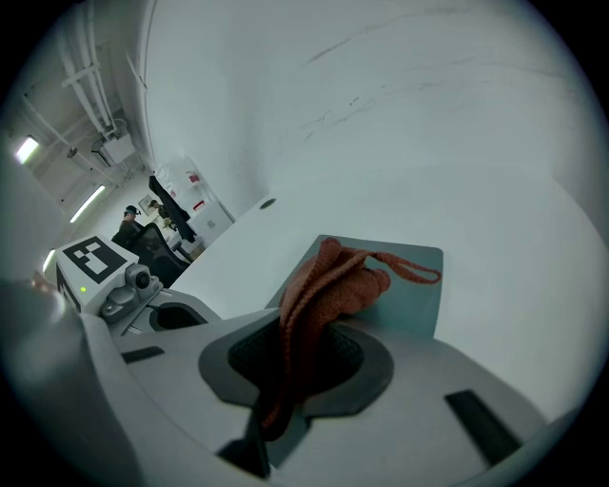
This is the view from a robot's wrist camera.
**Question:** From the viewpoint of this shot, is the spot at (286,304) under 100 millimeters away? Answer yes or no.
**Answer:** yes

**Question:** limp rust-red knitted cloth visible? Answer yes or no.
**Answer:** yes

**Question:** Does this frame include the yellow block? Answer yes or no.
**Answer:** no

